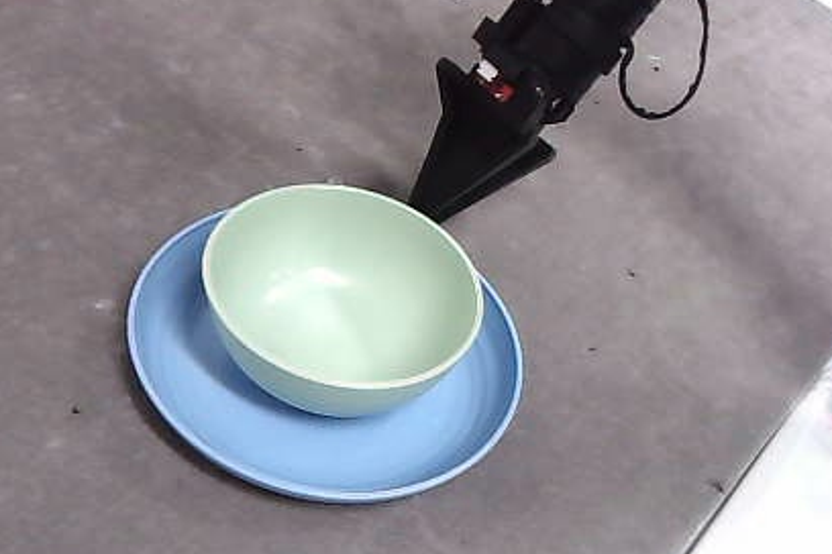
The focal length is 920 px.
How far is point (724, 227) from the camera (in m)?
0.645
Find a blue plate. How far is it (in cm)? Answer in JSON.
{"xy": [294, 453], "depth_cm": 43.8}
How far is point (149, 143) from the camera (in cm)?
56.2
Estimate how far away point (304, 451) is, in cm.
44.0
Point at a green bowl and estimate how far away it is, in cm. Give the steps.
Pixel: (345, 300)
Opposite edges: (245, 202), (430, 386)
Apparent size = sqrt((430 - 245)^2 + (386 - 202)^2) = 261 px
Actual size: about 13.1 cm
Distance from the camera = focal length * actual size / apparent size = 920 * 13.1 / 261 = 46.2 cm
